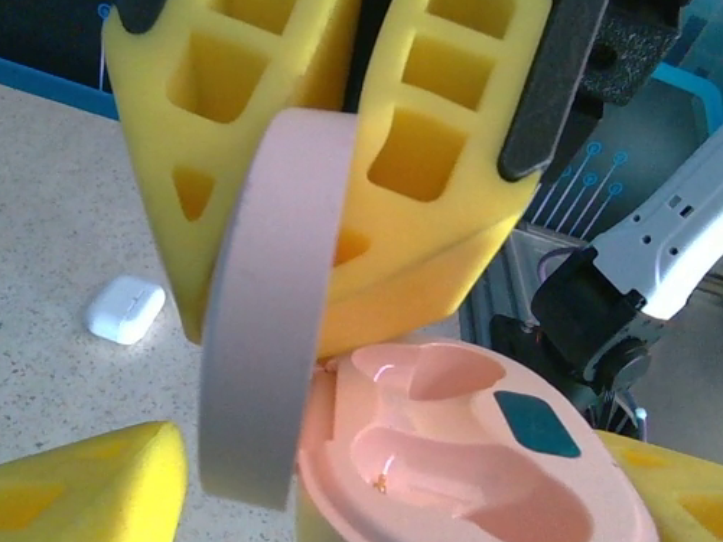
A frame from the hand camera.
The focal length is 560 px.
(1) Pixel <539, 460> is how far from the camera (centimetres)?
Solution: 6.6 centimetres
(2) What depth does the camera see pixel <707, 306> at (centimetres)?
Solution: 73.9 centimetres
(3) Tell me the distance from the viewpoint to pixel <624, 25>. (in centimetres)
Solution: 10.3 centimetres
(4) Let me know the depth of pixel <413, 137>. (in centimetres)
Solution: 7.0 centimetres
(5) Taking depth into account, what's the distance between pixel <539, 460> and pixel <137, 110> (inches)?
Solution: 2.5 inches
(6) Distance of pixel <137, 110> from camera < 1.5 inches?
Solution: no
